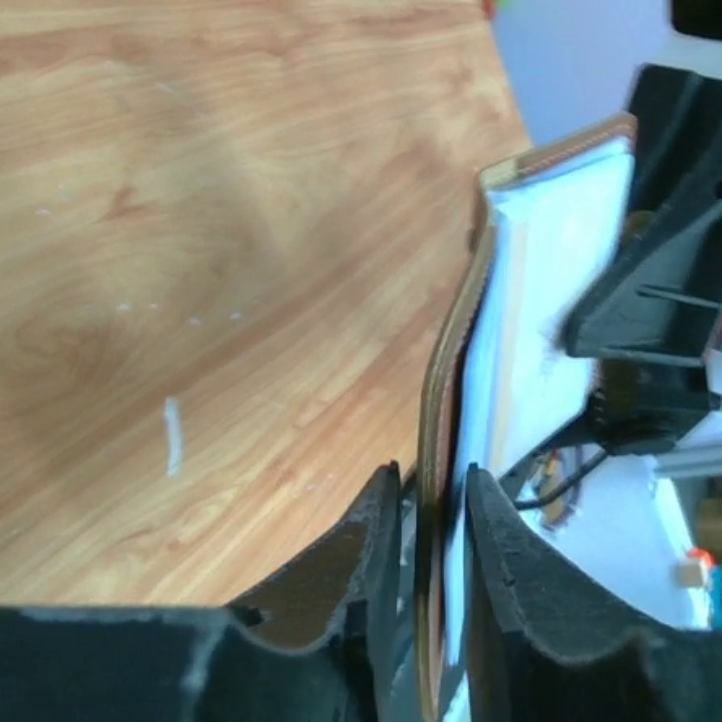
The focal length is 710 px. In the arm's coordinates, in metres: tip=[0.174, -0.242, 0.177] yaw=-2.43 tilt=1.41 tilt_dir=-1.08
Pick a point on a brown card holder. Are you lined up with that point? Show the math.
Brown card holder: pixel (439, 413)
Where the gripper would land if it went straight down: (30, 557)
Gap right in the picture ≈ -0.022 m (measured in the arm's xy plane; from this camera angle, the point appears right of the landing spot)
Gap up in the picture ≈ 0.004 m
Picture right, in the arm's axes = (cos(yaw), sin(yaw)) = (cos(-2.43), sin(-2.43)) = (-0.757, -0.653)
Picture up, in the arm's axes = (-sin(yaw), cos(yaw)) = (0.653, -0.757)
Move = gap right × picture right + gap up × picture up = -0.022 × (-0.757, -0.653) + 0.004 × (0.653, -0.757) = (0.019, 0.011) m
New position = tip + move = (0.174, -0.242) + (0.019, 0.011) = (0.193, -0.231) m
Length of the move = √(0.019² + 0.011²) = 0.022 m
Lined up (within 0.02 m)? 0.022 ≥ 0.02, so no
